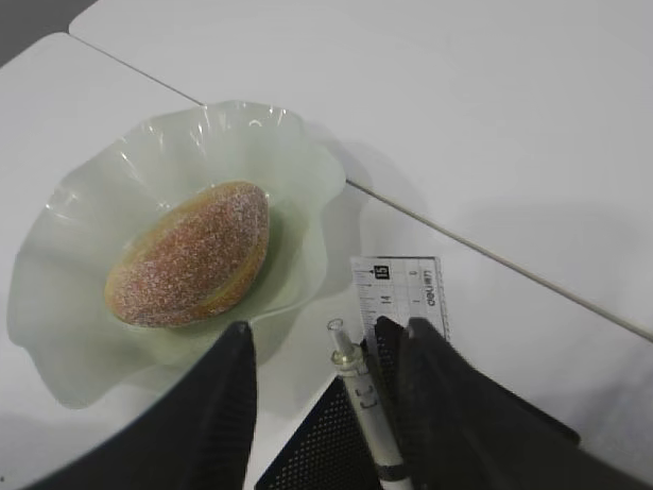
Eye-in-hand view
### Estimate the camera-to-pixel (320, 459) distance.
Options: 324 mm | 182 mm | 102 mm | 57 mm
182 mm

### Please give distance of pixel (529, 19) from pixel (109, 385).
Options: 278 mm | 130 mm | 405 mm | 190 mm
405 mm

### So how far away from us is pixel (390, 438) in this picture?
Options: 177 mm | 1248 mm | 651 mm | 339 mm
177 mm

